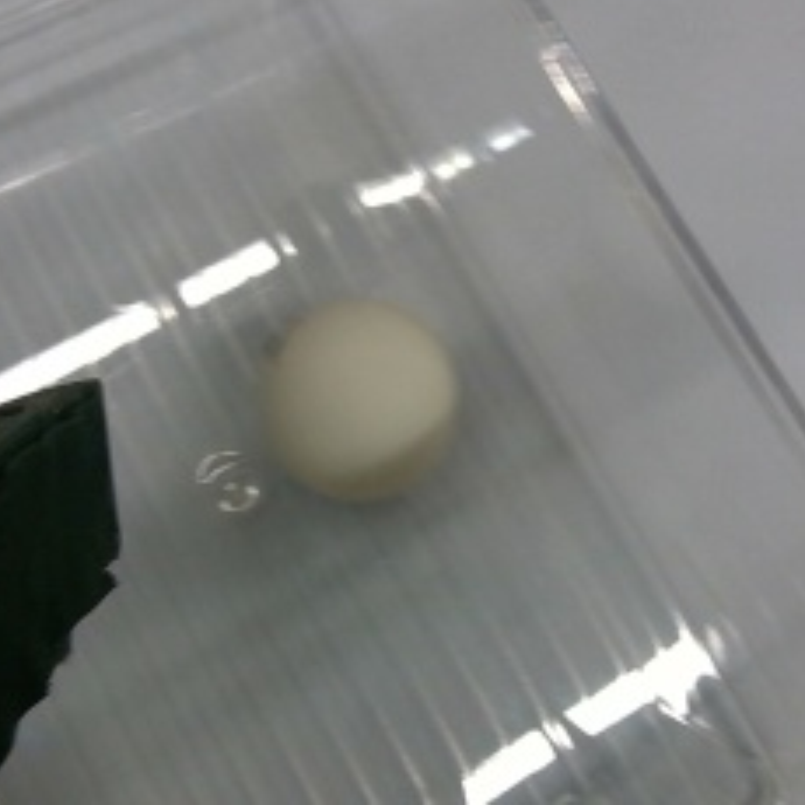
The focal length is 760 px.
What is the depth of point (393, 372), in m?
0.163
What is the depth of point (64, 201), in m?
0.178
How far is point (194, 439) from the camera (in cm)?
17.2
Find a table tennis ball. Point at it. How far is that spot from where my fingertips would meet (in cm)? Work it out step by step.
Where the fingertips would meet: at (482, 429), depth ≈ 11.2 cm
Table tennis ball: at (358, 390), depth ≈ 16.2 cm
Forward = object depth − fingertip depth = 16.2 − 11.2 = 5.0 cm
Right of the fingertips ≈ -2.1 cm
Down from the fingertips ≈ -0.5 cm
Total distance = √(forward² + right² + down²) = √(5.0² + (-2.1)² + (-0.5)²) = 5.4 cm
